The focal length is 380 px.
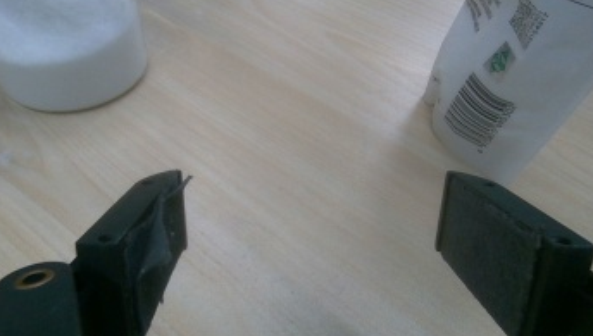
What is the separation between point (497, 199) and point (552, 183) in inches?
5.66

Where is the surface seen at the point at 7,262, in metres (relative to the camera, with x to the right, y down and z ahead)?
(-0.109, 0.036, 0.135)

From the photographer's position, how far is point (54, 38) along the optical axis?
0.529 feet

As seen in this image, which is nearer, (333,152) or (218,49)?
(333,152)

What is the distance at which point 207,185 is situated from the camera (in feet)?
0.553

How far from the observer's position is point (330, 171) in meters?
0.183

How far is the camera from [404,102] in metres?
0.224

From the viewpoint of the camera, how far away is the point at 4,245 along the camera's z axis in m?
0.139

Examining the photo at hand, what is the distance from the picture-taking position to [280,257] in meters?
0.150

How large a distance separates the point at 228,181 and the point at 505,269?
0.120m

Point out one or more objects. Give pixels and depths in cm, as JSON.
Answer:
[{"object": "jar", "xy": [54, 38], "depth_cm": 16.1}]

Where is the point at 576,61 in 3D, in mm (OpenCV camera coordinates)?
(99, -38, 137)

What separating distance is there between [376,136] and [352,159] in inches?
0.89

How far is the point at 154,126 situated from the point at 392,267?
131 mm

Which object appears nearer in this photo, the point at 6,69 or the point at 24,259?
the point at 24,259

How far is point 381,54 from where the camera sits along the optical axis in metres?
0.253

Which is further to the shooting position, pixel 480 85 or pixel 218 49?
pixel 218 49

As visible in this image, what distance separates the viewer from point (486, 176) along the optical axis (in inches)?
7.58
